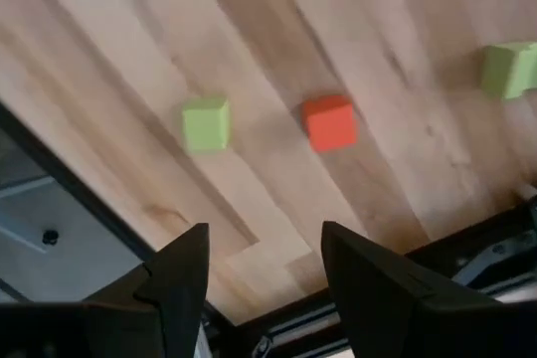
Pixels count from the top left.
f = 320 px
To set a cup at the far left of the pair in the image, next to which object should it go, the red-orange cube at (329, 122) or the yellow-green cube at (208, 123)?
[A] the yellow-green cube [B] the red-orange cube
[A] the yellow-green cube
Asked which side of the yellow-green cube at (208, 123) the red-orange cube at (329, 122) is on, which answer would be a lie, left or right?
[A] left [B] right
[A] left
